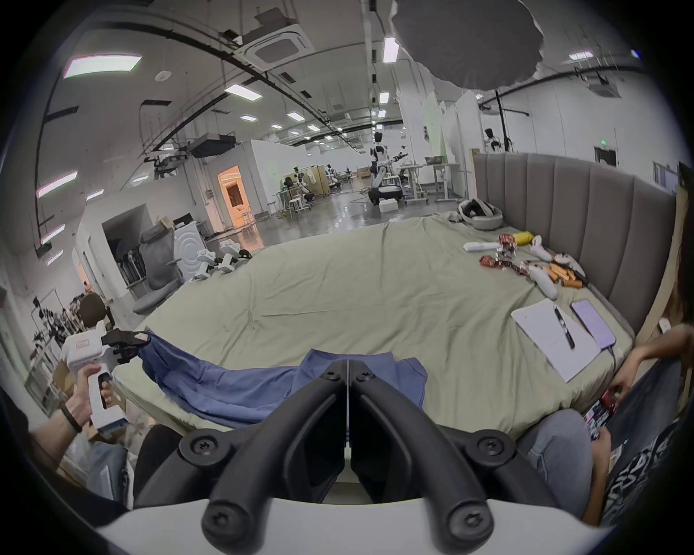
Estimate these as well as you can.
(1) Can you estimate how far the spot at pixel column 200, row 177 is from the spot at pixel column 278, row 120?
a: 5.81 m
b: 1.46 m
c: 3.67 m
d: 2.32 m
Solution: c
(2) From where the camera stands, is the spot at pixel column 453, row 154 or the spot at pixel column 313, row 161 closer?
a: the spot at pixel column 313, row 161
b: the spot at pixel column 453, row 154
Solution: b
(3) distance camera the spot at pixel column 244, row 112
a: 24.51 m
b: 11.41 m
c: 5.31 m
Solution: c
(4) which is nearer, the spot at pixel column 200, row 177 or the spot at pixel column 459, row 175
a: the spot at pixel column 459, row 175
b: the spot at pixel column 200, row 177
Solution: a
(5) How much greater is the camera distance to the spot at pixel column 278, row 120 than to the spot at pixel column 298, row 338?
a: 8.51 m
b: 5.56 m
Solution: b
